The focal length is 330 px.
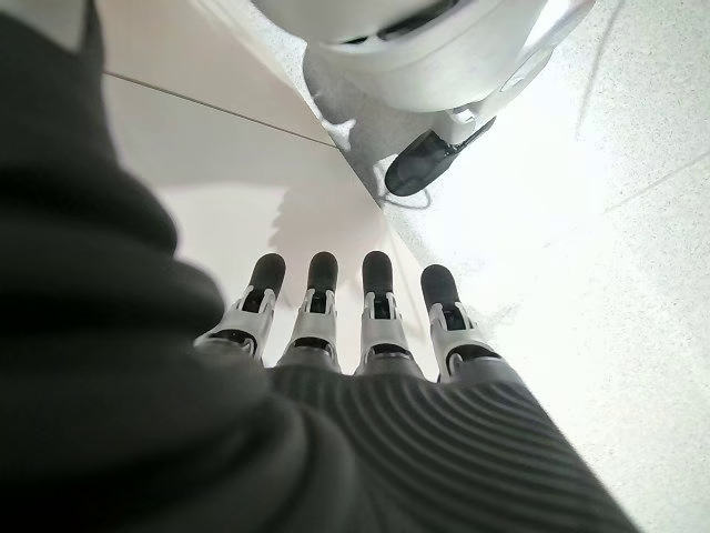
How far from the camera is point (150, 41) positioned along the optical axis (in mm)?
211

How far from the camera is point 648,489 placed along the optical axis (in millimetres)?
522

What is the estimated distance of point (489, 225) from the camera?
1.684 feet

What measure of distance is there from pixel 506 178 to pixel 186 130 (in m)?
0.460

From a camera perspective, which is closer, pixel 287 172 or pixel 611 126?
pixel 287 172

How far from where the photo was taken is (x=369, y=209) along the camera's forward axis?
0.440 meters

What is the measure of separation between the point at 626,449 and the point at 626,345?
17.9 cm

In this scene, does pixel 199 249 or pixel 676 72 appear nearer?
pixel 199 249

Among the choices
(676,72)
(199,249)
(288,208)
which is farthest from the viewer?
(676,72)

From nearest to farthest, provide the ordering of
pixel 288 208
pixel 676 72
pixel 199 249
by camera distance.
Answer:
1. pixel 199 249
2. pixel 288 208
3. pixel 676 72

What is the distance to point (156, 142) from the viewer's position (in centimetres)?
17.0

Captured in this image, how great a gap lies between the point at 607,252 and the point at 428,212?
25.4 cm

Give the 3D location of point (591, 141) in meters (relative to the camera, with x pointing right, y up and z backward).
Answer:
(0.362, 0.174, -0.450)

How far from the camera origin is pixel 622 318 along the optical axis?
48.7 cm

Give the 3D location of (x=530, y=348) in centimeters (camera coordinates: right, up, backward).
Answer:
(33.0, -12.7, -53.4)

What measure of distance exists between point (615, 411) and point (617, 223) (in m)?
0.297

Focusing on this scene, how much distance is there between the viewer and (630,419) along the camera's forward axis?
1.680 ft

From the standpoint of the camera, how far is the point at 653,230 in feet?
1.475

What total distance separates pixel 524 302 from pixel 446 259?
13.5cm

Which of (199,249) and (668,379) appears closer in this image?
(199,249)

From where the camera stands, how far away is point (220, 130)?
232mm

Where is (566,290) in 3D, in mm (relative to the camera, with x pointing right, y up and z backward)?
(363, -32, -501)

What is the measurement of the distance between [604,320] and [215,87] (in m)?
0.597
